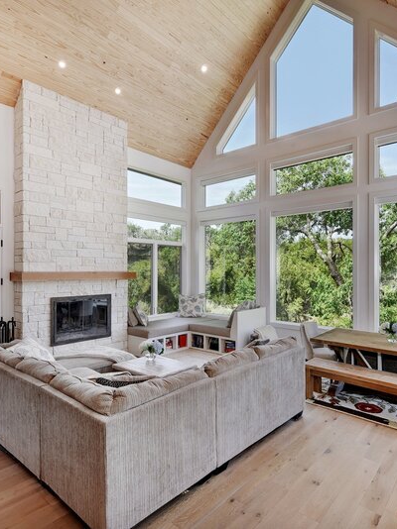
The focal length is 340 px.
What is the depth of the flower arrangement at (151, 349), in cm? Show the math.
Edge pixels: (138, 348), (164, 348)
Real size ~ 30.9 cm
Apparent size = 164 - 138 = 26 px
Depth = focal length * real size / apparent size = 340 * 30.9 / 26 = 404.1 cm
